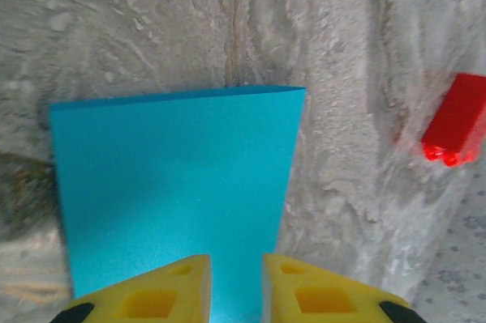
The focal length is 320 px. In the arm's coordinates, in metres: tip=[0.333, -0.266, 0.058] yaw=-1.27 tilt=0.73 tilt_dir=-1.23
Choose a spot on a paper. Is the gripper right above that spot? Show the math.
Paper: at (169, 177)
Going straight down, the gripper lands at: (178, 224)
Offset right in the picture ≈ -0.002 m
Offset up in the picture ≈ 0.021 m
Picture right, in the arm's axes = (cos(yaw), sin(yaw)) = (cos(-1.27), sin(-1.27)) = (0.296, -0.955)
Picture up, in the arm's axes = (-sin(yaw), cos(yaw)) = (0.955, 0.296)
Move = offset right × picture right + offset up × picture up = -0.002 × (0.296, -0.955) + 0.021 × (0.955, 0.296) = (0.019, 0.008) m
Target = tip + move = (0.333, -0.266) + (0.019, 0.008) = (0.352, -0.258) m
Length of the move = √(0.019² + 0.008²) = 0.021 m
Lined up (within 0.02 m)? 0.021 ≥ 0.02, so no
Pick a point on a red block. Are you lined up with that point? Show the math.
Red block: at (454, 135)
Going straight down, the gripper lands at: (178, 224)
Offset right in the picture ≈ 0.268 m
Offset up in the picture ≈ -0.030 m (measured in the arm's xy plane; from this camera angle, the point appears above the landing spot)
Picture right, in the arm's axes = (cos(yaw), sin(yaw)) = (cos(-1.27), sin(-1.27)) = (0.296, -0.955)
Picture up, in the arm's axes = (-sin(yaw), cos(yaw)) = (0.955, 0.296)
Move = offset right × picture right + offset up × picture up = 0.268 × (0.296, -0.955) + (-0.030) × (0.955, 0.296) = (0.051, -0.265) m
Target = tip + move = (0.333, -0.266) + (0.051, -0.265) = (0.384, -0.531) m
Length of the move = √(0.051² + (-0.265)²) = 0.270 m
Lined up (within 0.02 m)? 0.270 ≥ 0.02, so no
